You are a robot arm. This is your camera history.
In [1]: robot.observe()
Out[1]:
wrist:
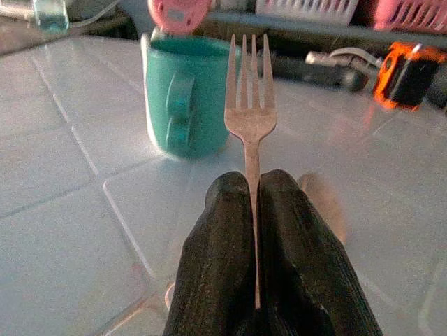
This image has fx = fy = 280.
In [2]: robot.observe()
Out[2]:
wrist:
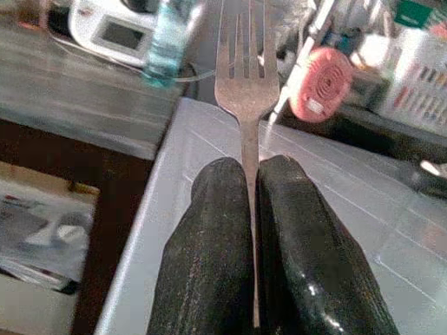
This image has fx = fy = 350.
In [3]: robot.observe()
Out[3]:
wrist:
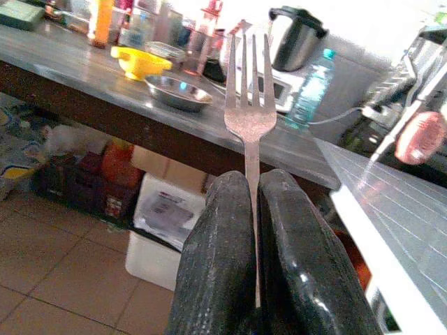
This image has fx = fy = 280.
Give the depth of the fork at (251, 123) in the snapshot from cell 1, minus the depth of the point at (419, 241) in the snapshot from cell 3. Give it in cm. -29.8cm
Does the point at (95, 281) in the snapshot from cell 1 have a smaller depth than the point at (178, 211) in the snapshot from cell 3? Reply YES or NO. YES
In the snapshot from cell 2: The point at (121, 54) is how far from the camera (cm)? 78.0cm
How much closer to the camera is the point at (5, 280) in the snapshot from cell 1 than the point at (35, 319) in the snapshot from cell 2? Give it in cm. 74.8cm
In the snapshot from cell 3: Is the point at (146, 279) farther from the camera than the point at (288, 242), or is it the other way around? the point at (146, 279)
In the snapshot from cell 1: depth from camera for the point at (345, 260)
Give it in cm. 6.2cm
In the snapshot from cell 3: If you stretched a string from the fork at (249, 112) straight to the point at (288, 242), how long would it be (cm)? 7.6cm
